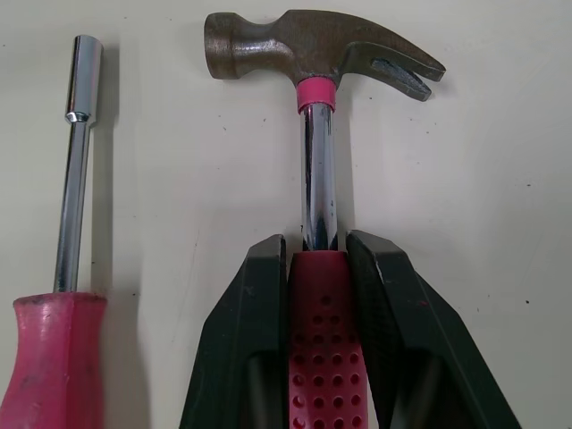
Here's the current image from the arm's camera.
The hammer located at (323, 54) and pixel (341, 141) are 26 mm apart.
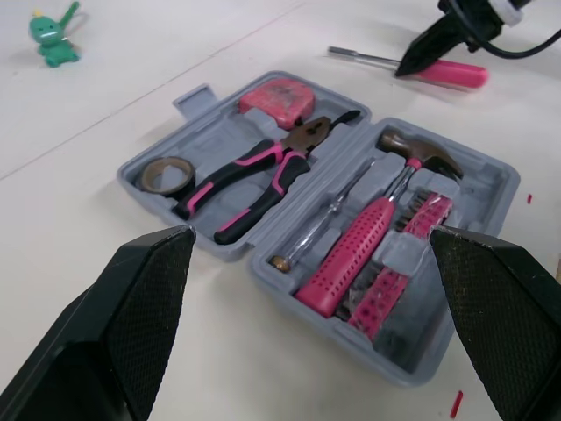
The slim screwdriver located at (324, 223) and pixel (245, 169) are 75 mm apart.
